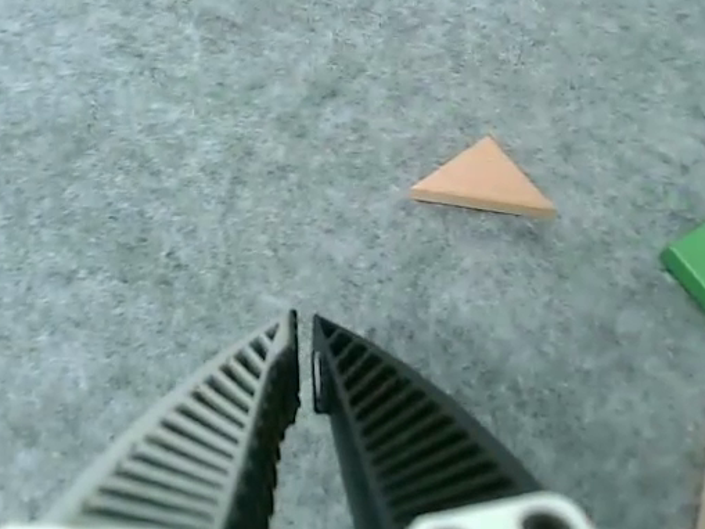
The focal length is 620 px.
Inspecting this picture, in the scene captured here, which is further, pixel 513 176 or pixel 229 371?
pixel 513 176

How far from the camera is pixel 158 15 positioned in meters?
0.22

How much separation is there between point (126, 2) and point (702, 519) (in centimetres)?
23.6

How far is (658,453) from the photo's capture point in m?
0.17

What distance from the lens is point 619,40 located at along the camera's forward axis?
8.41 inches

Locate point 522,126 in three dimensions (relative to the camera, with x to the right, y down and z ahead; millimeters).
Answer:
(55, -45, 201)

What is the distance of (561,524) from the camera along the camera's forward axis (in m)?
0.07

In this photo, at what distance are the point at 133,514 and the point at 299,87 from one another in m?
0.15

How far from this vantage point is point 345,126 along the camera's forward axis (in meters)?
0.20

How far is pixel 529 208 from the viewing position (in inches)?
7.49

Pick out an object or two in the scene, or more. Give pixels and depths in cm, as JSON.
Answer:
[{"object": "tan triangle", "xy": [485, 180], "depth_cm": 19.3}]

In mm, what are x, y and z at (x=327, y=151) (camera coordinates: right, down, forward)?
(-8, -36, 197)

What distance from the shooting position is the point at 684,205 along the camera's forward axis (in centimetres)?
19.1

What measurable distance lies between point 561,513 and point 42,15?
223mm

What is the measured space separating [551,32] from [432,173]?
0.07 m

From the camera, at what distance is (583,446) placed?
16.6 centimetres

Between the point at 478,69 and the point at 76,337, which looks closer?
the point at 76,337

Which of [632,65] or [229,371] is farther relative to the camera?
[632,65]
